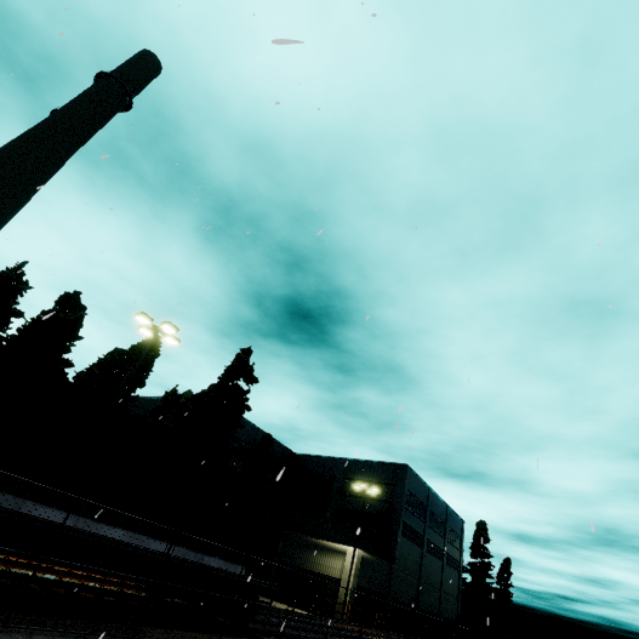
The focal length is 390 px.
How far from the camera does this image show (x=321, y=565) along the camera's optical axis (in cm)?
3432

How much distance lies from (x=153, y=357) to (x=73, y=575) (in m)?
22.6

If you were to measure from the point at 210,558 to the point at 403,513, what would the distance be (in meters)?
35.3

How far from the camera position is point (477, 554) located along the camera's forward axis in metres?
70.7

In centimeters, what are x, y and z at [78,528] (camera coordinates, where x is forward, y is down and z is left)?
(884, 462, 528)

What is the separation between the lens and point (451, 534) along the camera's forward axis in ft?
180

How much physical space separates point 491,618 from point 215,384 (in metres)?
69.6

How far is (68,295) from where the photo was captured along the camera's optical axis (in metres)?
34.8

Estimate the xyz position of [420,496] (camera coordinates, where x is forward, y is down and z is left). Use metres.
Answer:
(46.46, 21.41, -12.18)

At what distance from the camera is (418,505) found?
46.2 m

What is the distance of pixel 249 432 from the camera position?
153 feet

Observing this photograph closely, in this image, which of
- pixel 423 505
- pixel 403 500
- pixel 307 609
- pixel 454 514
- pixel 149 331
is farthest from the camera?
pixel 454 514

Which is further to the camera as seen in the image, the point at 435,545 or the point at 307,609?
the point at 435,545

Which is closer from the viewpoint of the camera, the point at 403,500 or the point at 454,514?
the point at 403,500

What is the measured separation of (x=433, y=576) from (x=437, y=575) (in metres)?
1.37

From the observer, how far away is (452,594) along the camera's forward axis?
52271 millimetres

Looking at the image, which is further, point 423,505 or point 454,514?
point 454,514

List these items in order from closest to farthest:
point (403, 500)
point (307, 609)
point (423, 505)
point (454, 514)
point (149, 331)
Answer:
1. point (149, 331)
2. point (307, 609)
3. point (403, 500)
4. point (423, 505)
5. point (454, 514)

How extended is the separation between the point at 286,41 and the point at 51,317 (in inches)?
1501

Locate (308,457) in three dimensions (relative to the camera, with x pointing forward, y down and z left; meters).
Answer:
(51.47, 18.37, 1.31)

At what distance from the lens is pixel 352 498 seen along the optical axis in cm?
4498

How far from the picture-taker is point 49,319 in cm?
3287

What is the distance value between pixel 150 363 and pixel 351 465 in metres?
27.2
